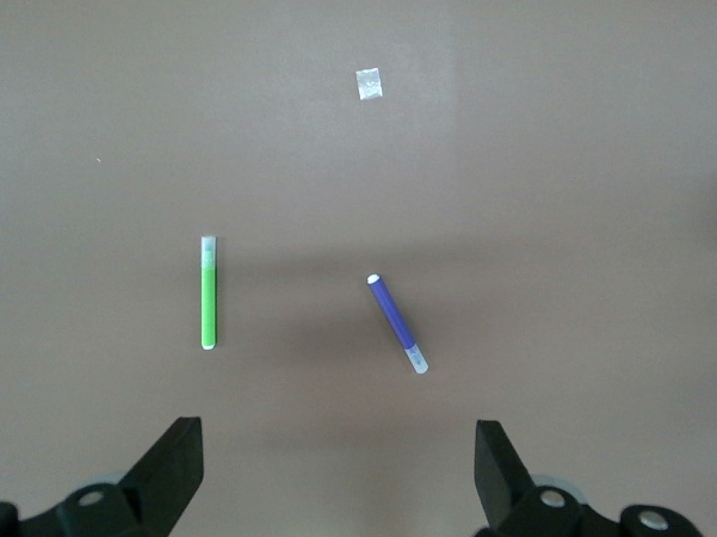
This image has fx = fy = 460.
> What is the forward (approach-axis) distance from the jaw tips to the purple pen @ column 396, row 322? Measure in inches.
The purple pen @ column 396, row 322 is 14.4 inches ahead.
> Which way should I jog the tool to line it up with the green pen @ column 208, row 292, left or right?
My answer: left.
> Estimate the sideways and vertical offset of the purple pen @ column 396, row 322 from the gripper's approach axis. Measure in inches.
You'd move 1.6 inches right and 1.9 inches down.
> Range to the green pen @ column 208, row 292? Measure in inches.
Depth: 20.5 inches.
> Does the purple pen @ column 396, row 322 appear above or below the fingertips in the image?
In the image, the purple pen @ column 396, row 322 is above the fingertips.
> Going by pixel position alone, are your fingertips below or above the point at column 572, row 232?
In the photo, the fingertips are below the point at column 572, row 232.
